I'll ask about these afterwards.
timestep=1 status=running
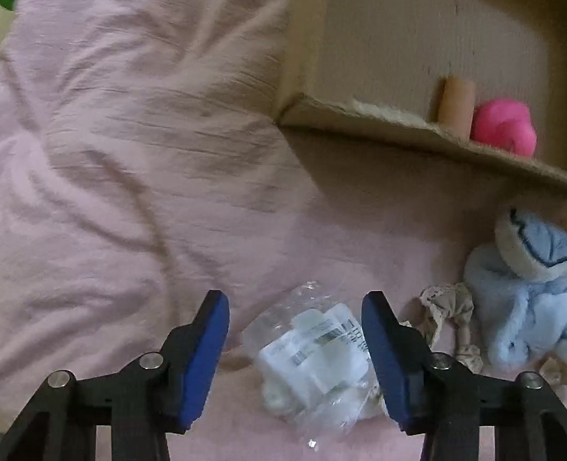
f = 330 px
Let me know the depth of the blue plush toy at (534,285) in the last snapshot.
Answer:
0.137 metres
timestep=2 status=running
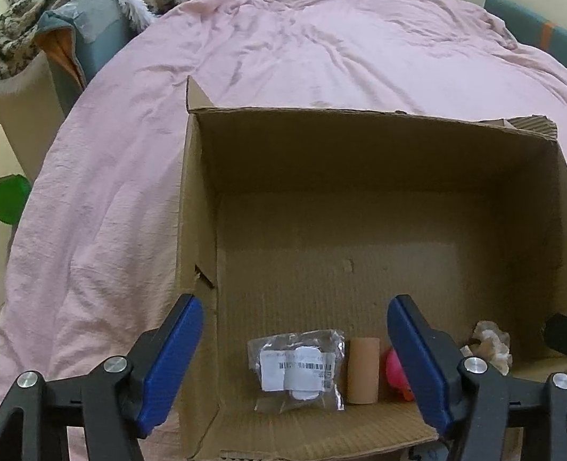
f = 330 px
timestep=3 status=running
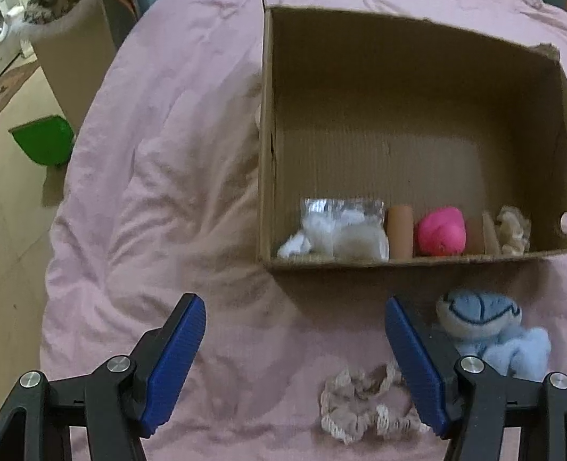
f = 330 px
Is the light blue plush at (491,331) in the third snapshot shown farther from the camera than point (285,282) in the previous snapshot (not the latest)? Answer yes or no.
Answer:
No
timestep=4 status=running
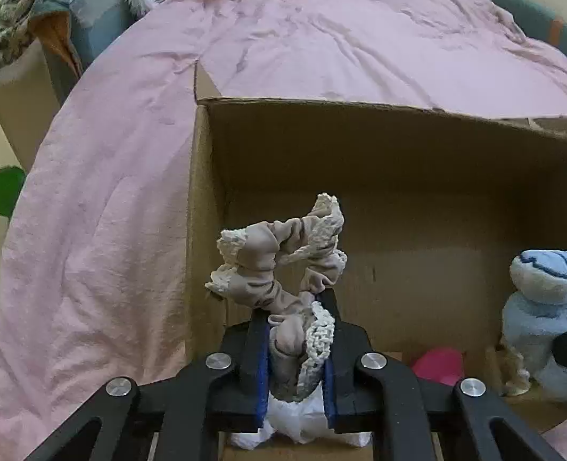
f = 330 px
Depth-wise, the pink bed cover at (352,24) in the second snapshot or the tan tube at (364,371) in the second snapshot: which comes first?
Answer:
The tan tube
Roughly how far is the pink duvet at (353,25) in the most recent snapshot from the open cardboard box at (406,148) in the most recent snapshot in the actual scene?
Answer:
0.756 metres
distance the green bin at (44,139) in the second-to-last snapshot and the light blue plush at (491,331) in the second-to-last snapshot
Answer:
1.219 metres
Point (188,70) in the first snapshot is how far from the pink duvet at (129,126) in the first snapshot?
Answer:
0.048 metres
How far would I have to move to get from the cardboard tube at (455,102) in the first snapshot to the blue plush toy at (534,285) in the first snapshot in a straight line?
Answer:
0.118 metres
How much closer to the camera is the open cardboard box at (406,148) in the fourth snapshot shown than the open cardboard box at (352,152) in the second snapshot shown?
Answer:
0.031 metres
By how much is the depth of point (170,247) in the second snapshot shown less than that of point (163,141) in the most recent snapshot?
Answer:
0.054 metres
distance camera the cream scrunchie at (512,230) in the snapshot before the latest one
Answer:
0.236 metres
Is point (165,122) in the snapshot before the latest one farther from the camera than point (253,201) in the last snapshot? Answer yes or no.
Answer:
Yes
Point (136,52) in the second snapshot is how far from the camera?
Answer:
0.442 metres
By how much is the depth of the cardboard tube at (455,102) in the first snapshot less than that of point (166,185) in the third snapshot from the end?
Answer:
0.164 metres
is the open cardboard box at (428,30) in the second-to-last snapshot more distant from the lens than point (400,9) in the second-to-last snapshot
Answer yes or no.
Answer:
No
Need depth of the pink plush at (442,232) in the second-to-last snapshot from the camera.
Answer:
0.239 metres
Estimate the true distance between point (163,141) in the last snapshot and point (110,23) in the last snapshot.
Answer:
0.277 metres
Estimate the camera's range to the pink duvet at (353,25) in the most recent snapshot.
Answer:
0.745 metres
